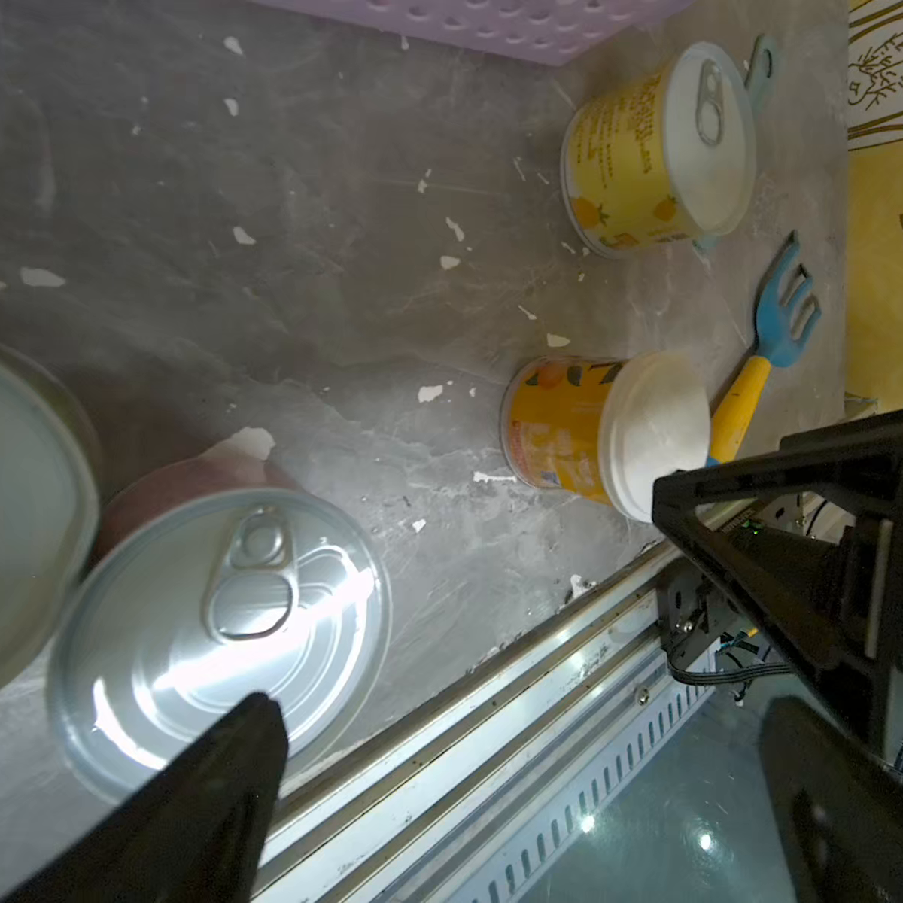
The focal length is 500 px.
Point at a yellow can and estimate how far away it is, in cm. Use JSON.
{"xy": [658, 148], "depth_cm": 21.3}
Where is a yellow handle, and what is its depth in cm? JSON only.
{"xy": [739, 405], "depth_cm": 35.6}
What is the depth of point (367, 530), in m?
0.209
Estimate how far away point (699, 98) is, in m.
0.222
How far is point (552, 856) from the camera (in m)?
0.286
